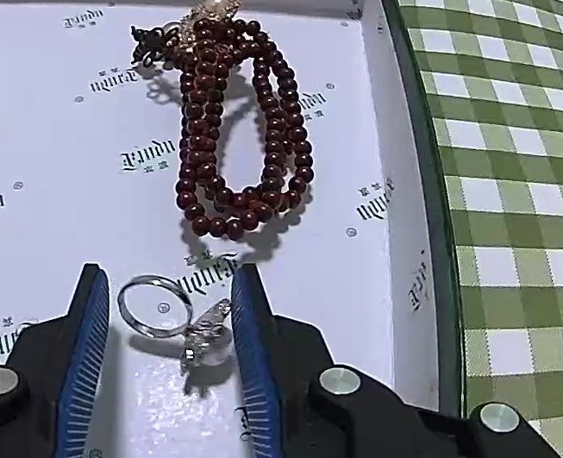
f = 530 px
The spot at x=220, y=81 is it farther from camera than the spot at x=557, y=141?
(A) No (B) Yes
-> A
Estimate how far from the lens the spot at x=36, y=71 is.
(A) 87 millimetres (B) 190 millimetres
-> B
What's the camera depth reading for the spot at x=397, y=347?
(A) 28 millimetres (B) 82 millimetres (C) 140 millimetres (D) 48 millimetres
-> C
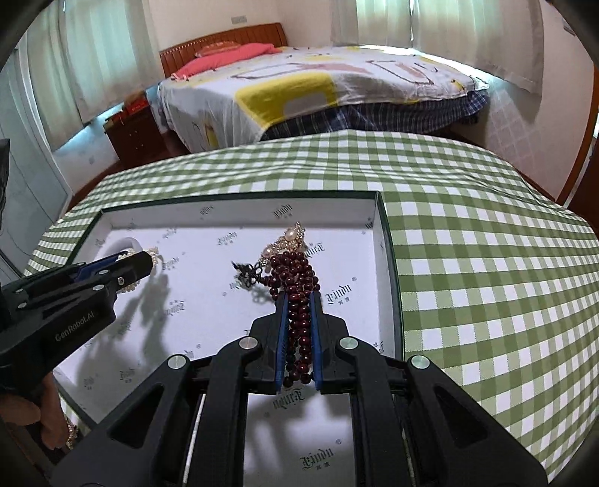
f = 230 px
The spot at x=494, y=223 is it farther from camera than the spot at x=112, y=275?
(A) Yes (B) No
-> A
Estimate how far from the lens the spot at x=142, y=241 is.
(A) 213 millimetres (B) 114 millimetres
-> A
What's the camera depth reading for the spot at x=310, y=391?
(A) 114 millimetres (B) 247 millimetres (C) 537 millimetres
-> A
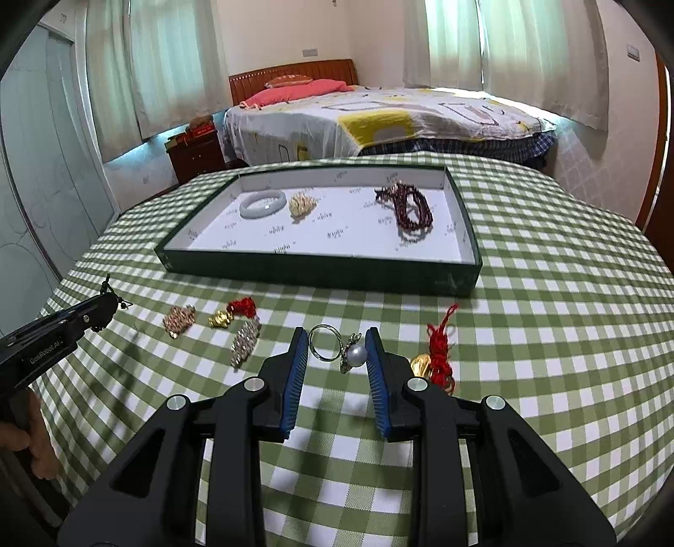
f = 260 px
The spot at x=193, y=130 is it farther from camera than the spot at x=385, y=451?
(A) Yes (B) No
-> A
Estimate how far from the lens the spot at x=227, y=356 is.
(A) 178 millimetres (B) 330 millimetres
-> A
What's the camera depth reading for the spot at x=443, y=255?
(A) 397 millimetres (B) 136 millimetres (C) 232 millimetres
-> C
